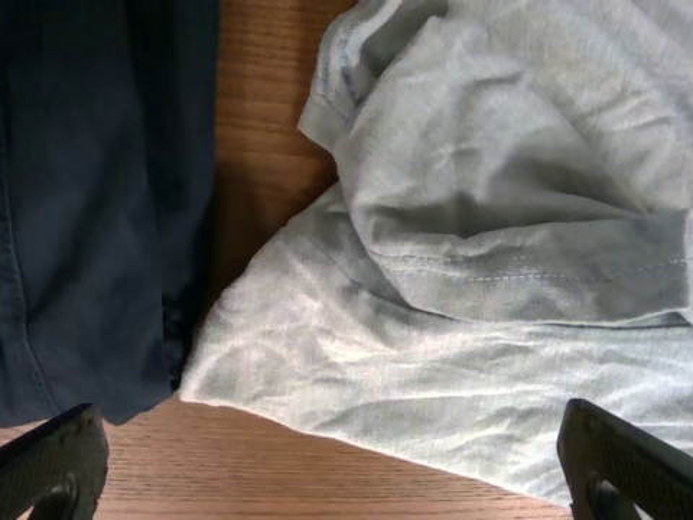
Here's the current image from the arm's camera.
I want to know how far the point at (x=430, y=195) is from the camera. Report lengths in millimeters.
roughly 152 millimeters
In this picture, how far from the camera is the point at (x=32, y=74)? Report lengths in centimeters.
roughly 12.3 centimeters
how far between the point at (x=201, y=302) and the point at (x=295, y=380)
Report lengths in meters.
roughly 0.046 meters
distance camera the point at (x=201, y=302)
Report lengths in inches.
roughly 6.9 inches
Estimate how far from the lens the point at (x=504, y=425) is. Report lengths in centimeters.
roughly 19.4 centimeters
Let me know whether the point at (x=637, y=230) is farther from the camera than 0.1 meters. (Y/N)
Y
